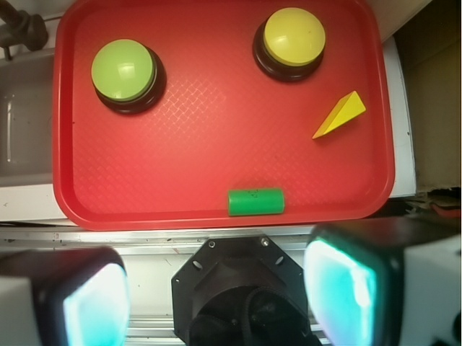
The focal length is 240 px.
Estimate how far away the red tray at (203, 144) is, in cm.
29.3
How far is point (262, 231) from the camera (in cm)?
27.6
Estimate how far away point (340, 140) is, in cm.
29.4
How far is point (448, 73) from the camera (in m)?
0.247
